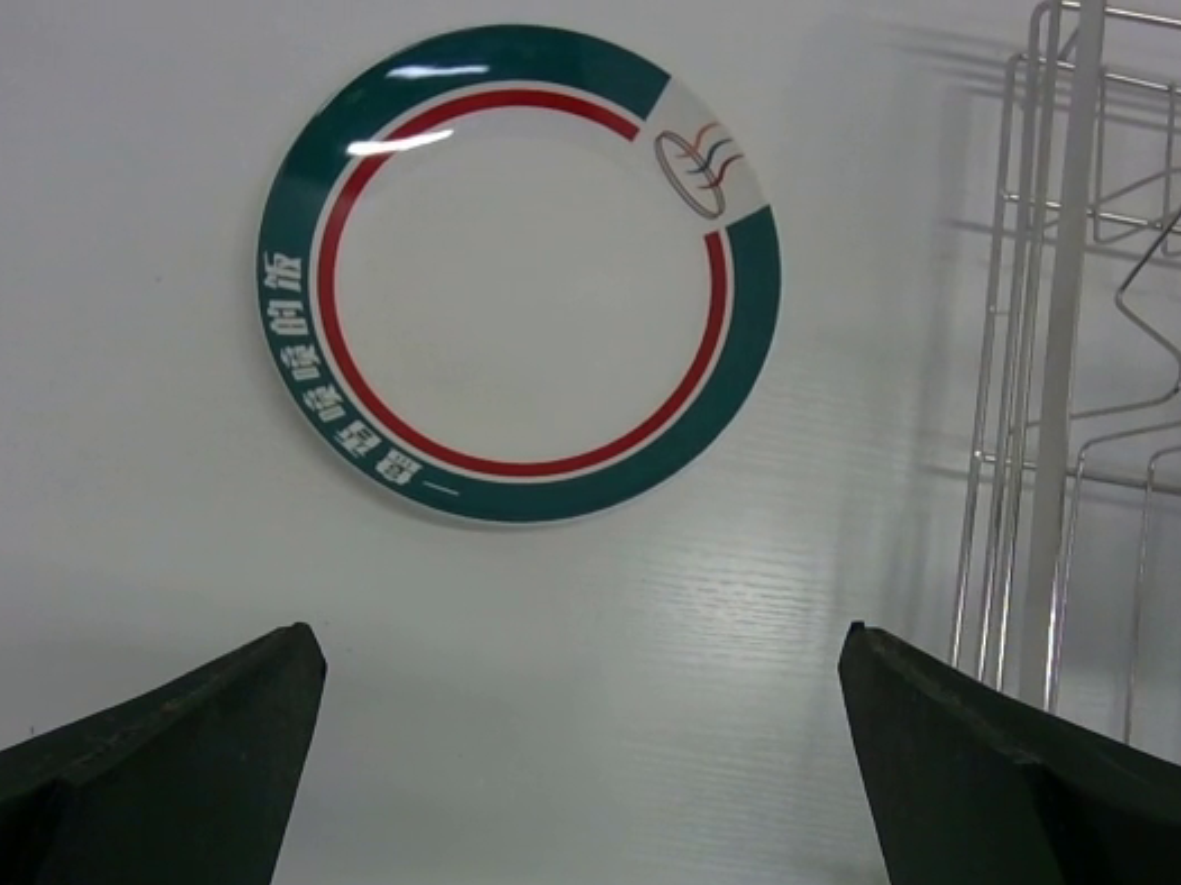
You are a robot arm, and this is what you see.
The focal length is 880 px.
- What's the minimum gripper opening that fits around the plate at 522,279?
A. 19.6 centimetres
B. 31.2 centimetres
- A
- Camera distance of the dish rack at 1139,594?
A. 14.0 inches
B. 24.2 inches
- A
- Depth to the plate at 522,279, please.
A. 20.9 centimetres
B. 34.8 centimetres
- B
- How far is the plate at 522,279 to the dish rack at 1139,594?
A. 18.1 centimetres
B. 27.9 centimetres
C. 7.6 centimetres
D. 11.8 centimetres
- B
